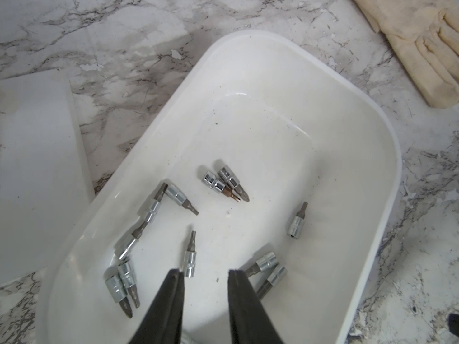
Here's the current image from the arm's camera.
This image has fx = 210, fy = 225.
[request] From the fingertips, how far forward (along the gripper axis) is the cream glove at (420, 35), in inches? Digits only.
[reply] 9
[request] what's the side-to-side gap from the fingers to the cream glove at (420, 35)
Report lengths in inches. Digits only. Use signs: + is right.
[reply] +10
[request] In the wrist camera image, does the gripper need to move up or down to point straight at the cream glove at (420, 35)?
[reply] up
